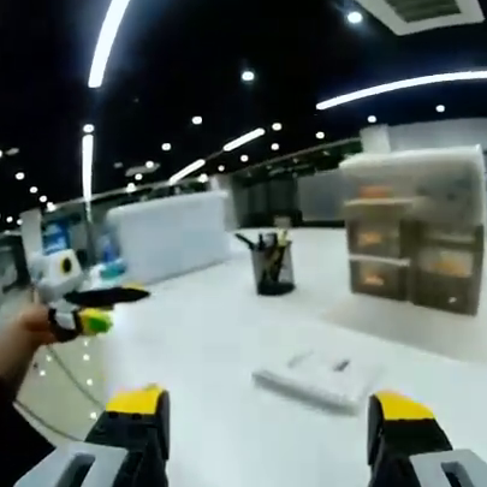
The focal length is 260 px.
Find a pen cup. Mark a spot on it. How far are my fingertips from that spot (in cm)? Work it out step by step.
Where the fingertips would meet: at (293, 381), depth ≈ 12.8 cm
Pen cup: at (272, 262), depth ≈ 48.2 cm
Ahead = object depth − fingertip depth = 48.2 − 12.8 = 35.4 cm
Right of the fingertips ≈ -1.1 cm
Down from the fingertips ≈ -8.2 cm
Straight-line distance = √(ahead² + right² + down²) = √(35.4² + (-1.1)² + (-8.2)²) = 36.4 cm
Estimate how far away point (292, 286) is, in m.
0.513
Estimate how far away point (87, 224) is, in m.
4.682
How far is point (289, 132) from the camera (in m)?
5.097
